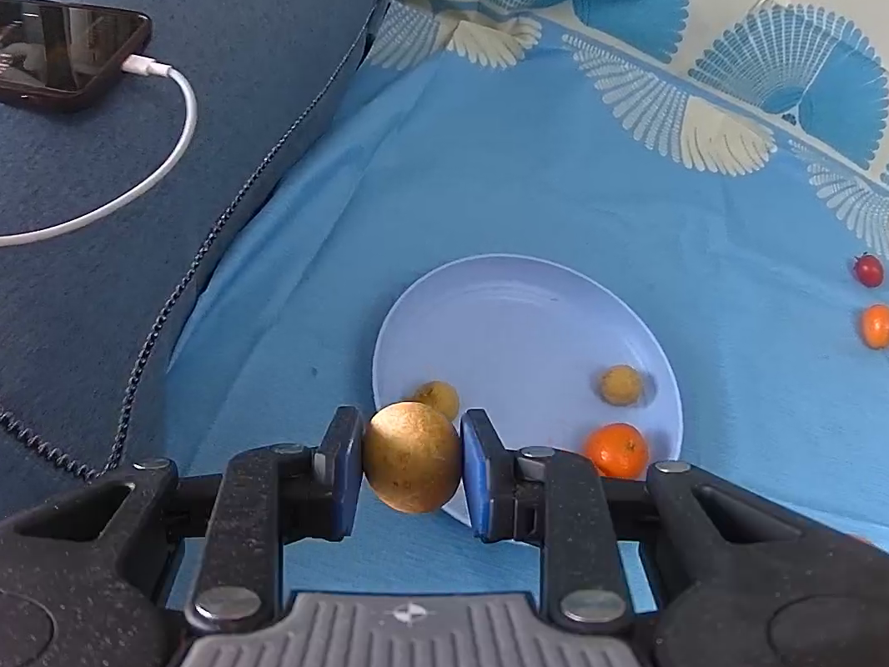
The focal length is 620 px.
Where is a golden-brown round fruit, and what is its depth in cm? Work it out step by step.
Pixel: (411, 447)
Opposite edges: (412, 402), (412, 512)
Apparent size = 512 - 402 = 110 px
Real size ≈ 2.4 cm
Distance = focal length * real size / apparent size = 620 * 2.4 / 110 = 13.5 cm
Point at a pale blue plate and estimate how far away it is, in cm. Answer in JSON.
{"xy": [522, 334], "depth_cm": 39.6}
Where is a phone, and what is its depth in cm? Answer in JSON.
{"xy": [31, 52], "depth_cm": 24.5}
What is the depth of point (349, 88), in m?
0.545
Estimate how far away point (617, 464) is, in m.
0.324
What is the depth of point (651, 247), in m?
0.480
